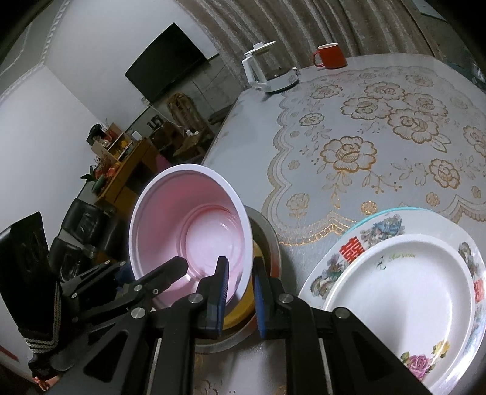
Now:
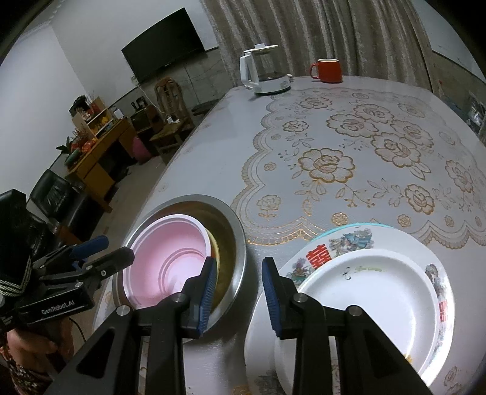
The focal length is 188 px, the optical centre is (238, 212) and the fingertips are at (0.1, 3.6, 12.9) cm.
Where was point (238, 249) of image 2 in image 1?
[272, 252]
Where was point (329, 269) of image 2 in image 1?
[363, 261]
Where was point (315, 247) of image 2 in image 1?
[347, 241]
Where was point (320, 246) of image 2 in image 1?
[352, 239]
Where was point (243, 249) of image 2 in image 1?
[277, 251]
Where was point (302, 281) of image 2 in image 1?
[337, 277]
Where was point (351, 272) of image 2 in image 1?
[386, 261]
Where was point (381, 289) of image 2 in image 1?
[416, 275]
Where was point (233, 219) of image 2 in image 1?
[263, 225]
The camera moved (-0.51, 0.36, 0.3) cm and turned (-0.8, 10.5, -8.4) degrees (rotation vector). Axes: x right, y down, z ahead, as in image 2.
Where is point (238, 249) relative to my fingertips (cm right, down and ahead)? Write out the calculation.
Same point in image 1: (272, 252)
Lens distortion: small
With the camera's turn undone = (272, 252) rotated by (0.8, -10.5, 8.4) degrees = (231, 251)
Disparity in x = 231 - 238 = -7 px, too small to triangulate
Estimated depth ≈ 16.1 cm
Right of the camera = (x - centre x) · depth / focal length = (238 - 238) · 16.1 / 188 = 0.0 cm
Down from the camera = (y - centre y) · depth / focal length = (249 - 212) · 16.1 / 188 = 3.2 cm
Offset = (right, down, depth) - fingertips = (0.0, 3.2, 16.1) - (0.1, 3.6, 12.9) = (-0.1, -0.4, 3.2) cm
Between the fingers? no
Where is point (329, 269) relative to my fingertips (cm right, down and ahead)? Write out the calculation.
Same point in image 1: (363, 261)
Lens distortion: too large to triangulate
Estimated depth ≈ 13.7 cm
Right of the camera ≈ 7.5 cm
Down from the camera ≈ 4.7 cm
Offset = (right, down, depth) - fingertips = (7.5, 4.7, 13.7) - (0.1, 3.6, 12.9) = (7.4, 1.1, 0.8) cm
Between the fingers? no
